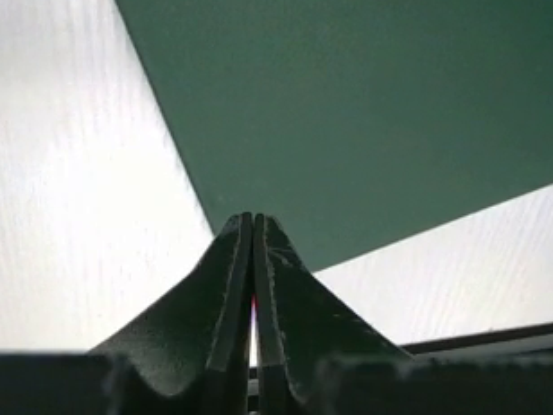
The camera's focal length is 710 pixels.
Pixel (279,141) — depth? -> 25.3cm.
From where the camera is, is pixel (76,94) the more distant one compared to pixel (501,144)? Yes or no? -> No.
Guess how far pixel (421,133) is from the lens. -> 27.1cm.
